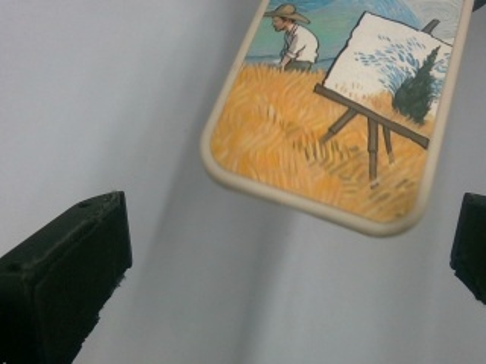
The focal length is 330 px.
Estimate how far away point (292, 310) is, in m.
0.207
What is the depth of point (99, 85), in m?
0.261
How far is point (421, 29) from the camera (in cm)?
12.4
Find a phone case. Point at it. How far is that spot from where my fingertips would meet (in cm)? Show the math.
Where the fingertips would meet: at (291, 200), depth ~ 11.2 cm
Phone case: at (322, 138), depth ~ 11.3 cm
Forward = object depth - fingertip depth = 11.3 - 11.2 = 0.1 cm
Right of the fingertips ~ 1.1 cm
Down from the fingertips ~ -2.1 cm
Distance = sqrt(forward**2 + right**2 + down**2) = sqrt(0.1**2 + 1.1**2 + (-2.1)**2) = 2.4 cm
